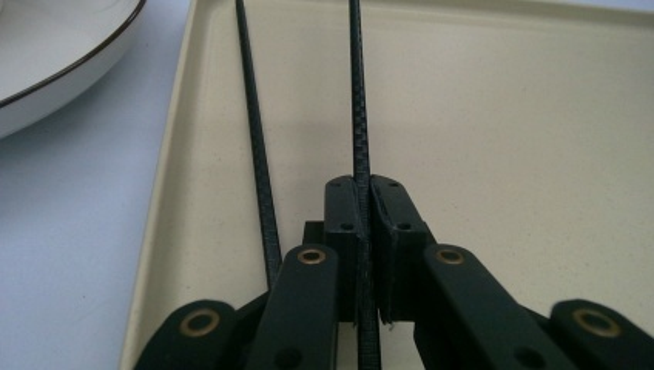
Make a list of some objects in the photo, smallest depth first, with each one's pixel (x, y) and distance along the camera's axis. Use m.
white bowl: [50, 51]; 0.139 m
beige tray: [522, 133]; 0.162 m

